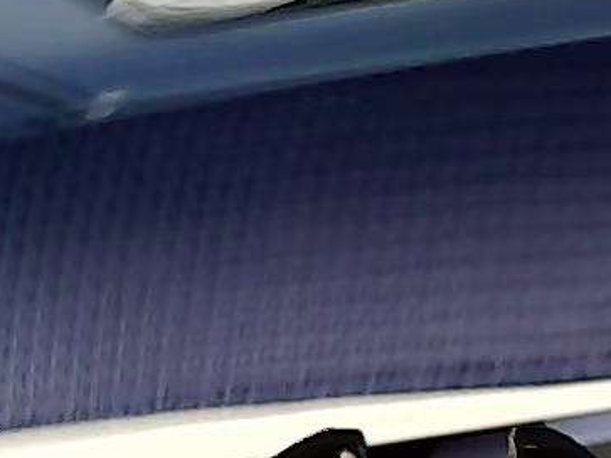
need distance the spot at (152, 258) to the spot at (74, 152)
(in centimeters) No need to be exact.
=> Approximately 3 centimeters
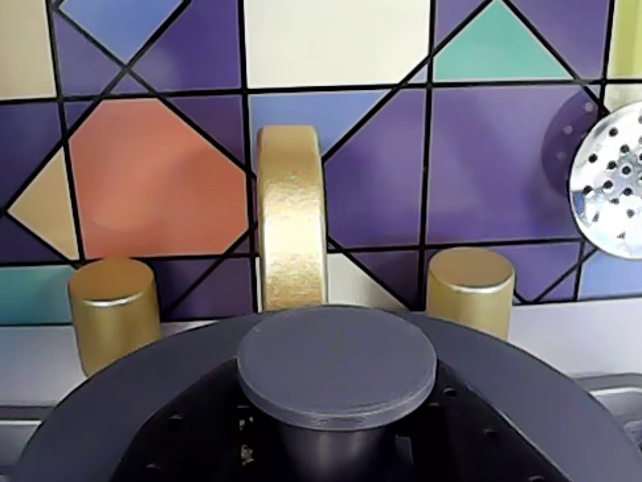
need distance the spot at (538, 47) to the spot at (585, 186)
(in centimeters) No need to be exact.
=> Approximately 5 centimeters
